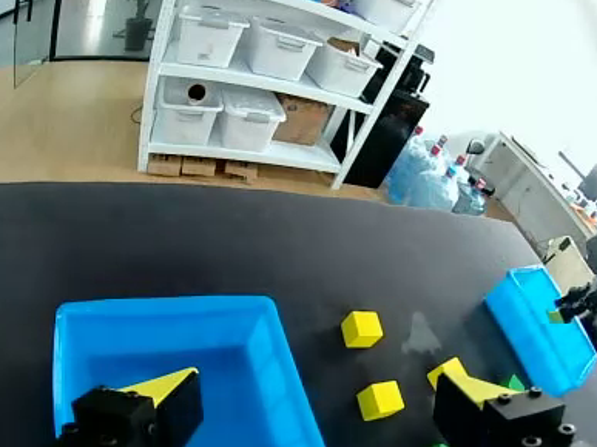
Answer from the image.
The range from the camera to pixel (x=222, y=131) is 152.6 centimetres.
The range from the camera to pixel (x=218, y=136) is 156.8 centimetres.
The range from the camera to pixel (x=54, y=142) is 140.2 centimetres.
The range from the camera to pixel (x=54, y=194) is 32.3 centimetres.
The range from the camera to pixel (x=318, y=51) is 144.3 centimetres.
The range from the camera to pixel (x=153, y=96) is 125.7 centimetres.
